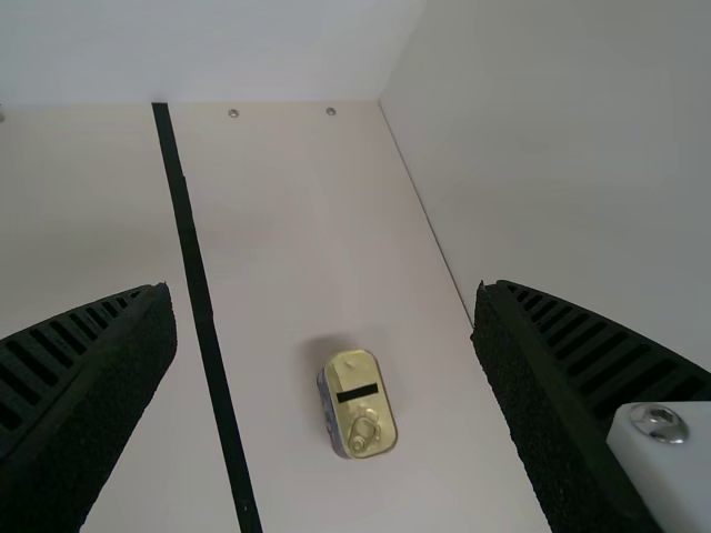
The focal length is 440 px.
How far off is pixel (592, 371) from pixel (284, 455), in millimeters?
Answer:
397 mm
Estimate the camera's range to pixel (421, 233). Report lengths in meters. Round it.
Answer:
0.59 m
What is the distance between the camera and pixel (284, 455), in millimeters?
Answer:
420 mm
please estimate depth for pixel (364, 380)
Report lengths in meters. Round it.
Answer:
0.43 m
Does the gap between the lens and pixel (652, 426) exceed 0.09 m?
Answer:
No
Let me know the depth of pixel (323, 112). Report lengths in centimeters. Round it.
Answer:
63 cm
